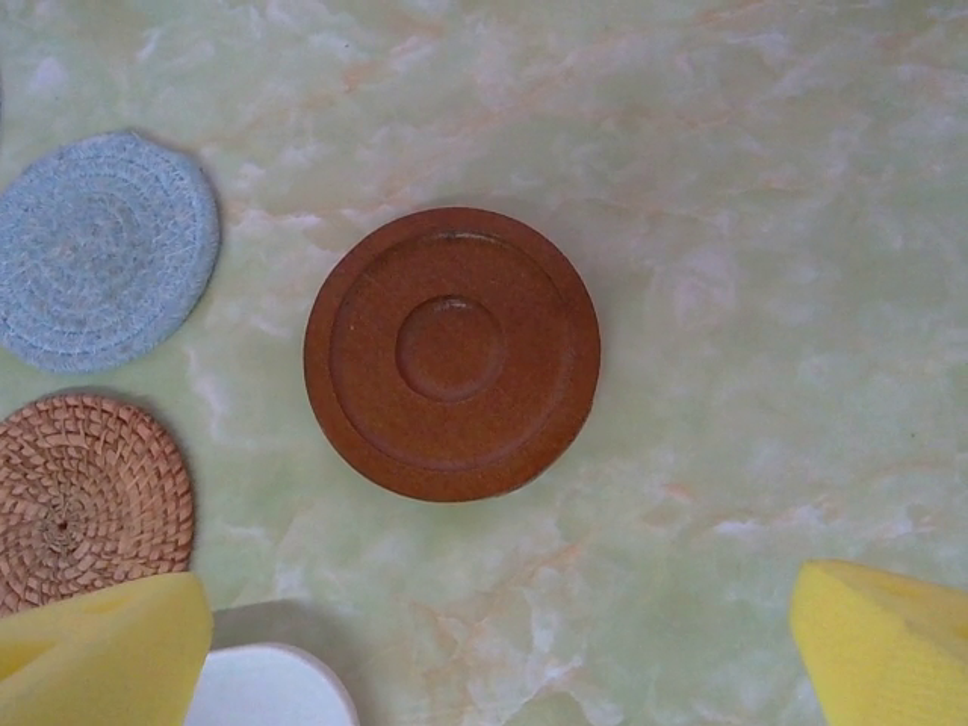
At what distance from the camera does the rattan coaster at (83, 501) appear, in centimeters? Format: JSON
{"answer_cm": 22.6}
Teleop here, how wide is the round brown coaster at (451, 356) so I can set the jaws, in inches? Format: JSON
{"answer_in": 4.3}
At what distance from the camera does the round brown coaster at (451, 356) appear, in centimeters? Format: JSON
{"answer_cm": 21.9}
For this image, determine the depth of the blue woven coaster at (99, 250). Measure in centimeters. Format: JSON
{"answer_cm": 24.4}
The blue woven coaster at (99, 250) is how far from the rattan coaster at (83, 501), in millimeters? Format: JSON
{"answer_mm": 103}
